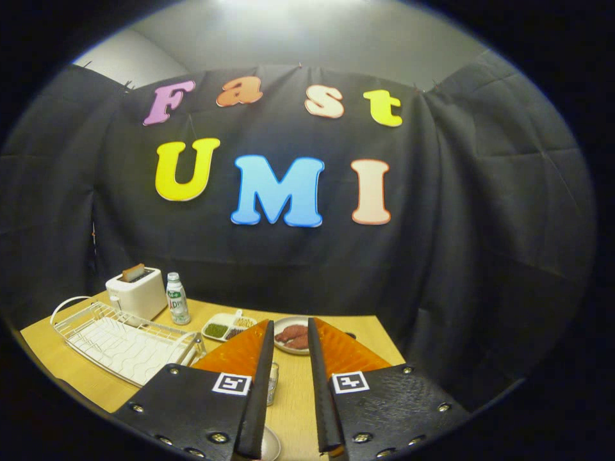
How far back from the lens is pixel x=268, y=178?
30.2 inches.
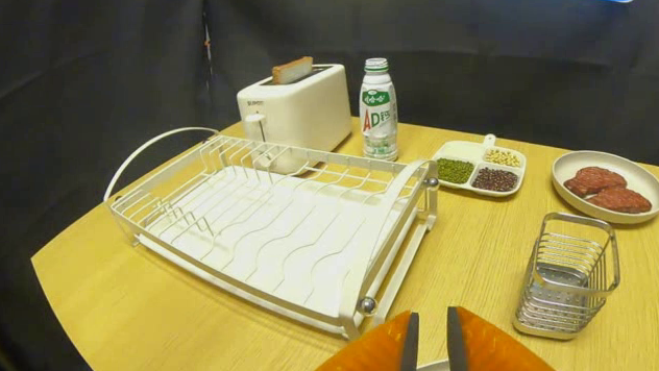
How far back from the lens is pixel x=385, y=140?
22.0 inches.
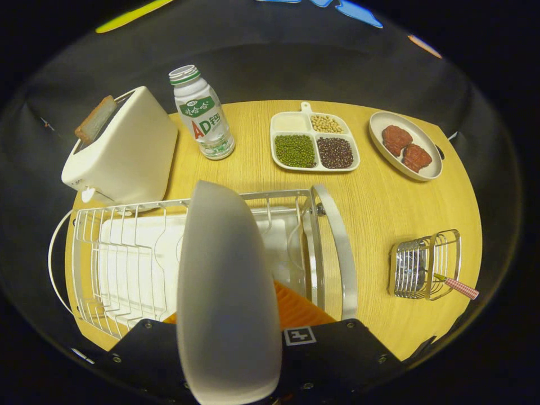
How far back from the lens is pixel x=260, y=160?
12.2 inches.
